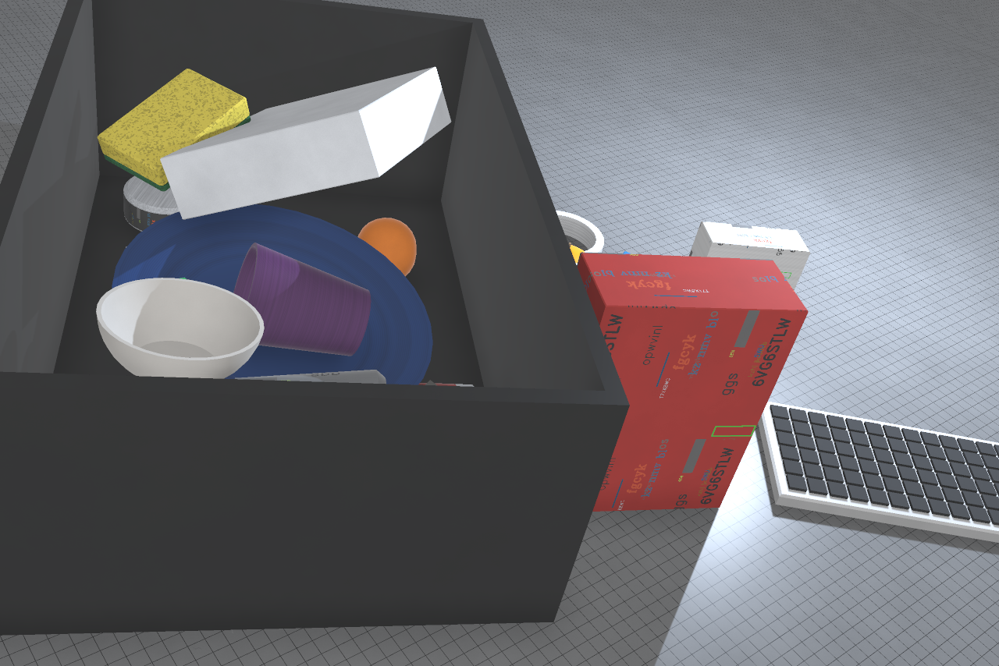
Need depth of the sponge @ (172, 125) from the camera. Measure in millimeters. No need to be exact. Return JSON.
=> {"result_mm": 941}
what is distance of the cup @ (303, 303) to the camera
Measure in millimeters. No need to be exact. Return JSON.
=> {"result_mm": 832}
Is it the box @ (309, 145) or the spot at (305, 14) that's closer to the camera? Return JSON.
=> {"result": "box @ (309, 145)"}
